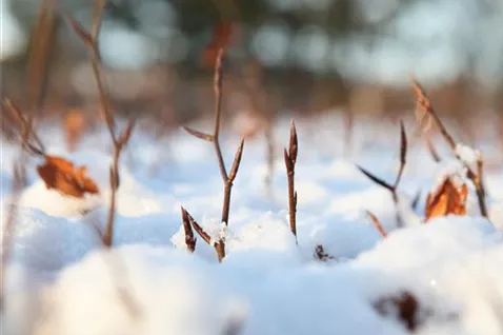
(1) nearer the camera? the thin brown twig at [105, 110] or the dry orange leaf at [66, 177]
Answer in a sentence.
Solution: That would be the thin brown twig.
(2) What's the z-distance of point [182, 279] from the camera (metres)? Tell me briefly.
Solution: Estimated at 0.359 m.
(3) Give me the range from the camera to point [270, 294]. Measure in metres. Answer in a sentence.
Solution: It's roughly 0.371 m from the lens.
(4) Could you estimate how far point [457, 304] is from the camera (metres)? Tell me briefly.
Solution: Around 0.384 m.
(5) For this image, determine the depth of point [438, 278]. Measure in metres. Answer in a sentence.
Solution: Its depth is about 0.391 m.
